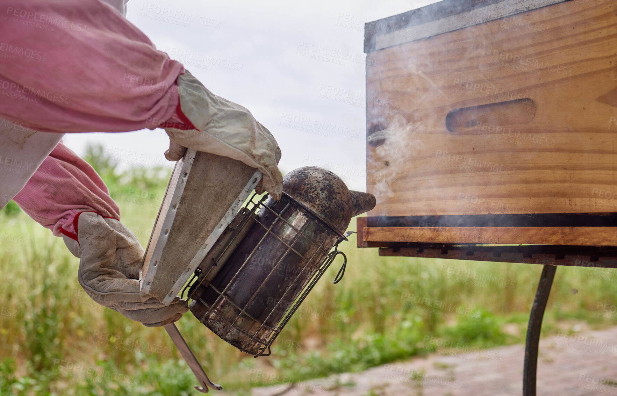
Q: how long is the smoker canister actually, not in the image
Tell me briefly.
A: Estimated 0.254 meters.
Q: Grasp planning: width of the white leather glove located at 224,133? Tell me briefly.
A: Close to 0.097 meters.
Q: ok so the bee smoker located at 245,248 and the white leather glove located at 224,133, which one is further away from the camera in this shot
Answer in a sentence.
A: It's the bee smoker.
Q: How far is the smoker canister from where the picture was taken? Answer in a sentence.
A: Its depth is about 0.718 meters.
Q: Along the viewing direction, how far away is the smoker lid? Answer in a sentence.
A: I'd estimate 0.739 meters.
